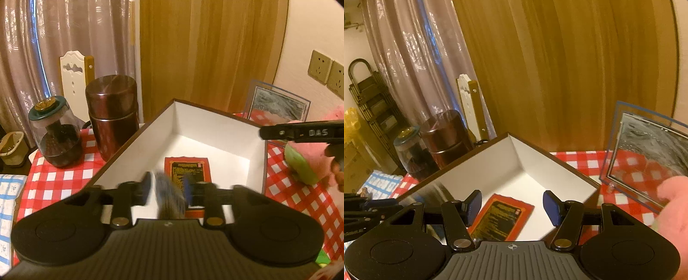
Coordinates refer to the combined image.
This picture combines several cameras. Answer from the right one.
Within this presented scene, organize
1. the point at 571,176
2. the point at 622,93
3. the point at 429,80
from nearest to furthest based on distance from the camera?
the point at 571,176 < the point at 622,93 < the point at 429,80

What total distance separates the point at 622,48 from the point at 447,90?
1448 millimetres

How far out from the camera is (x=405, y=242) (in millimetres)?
46

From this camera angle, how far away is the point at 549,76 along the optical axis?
35.8 centimetres

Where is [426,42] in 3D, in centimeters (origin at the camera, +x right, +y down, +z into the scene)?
(-76.6, -86.2, 116.3)

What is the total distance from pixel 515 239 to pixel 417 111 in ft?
6.221

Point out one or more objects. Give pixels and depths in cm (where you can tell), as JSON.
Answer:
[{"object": "clear picture stand", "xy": [650, 155]}, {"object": "glass jar", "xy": [409, 155]}, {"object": "pink plush toy", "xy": [677, 212]}, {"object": "packet", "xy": [501, 219], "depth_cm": 32.4}, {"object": "brown canister", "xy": [446, 138], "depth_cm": 35.5}]

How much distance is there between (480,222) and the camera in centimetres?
32.7

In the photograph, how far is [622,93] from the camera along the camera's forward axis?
0.323 metres

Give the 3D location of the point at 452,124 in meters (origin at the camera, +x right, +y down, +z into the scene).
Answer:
(-0.136, -0.035, 0.353)

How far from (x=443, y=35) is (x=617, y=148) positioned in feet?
4.807

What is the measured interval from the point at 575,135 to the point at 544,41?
0.782 feet

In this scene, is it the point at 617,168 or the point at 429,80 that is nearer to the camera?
the point at 617,168

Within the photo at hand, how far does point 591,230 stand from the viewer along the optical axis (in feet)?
0.815

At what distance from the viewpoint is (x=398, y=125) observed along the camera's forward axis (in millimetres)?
1884

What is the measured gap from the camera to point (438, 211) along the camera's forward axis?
8.0 centimetres

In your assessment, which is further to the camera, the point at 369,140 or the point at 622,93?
the point at 369,140

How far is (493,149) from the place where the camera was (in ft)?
1.251
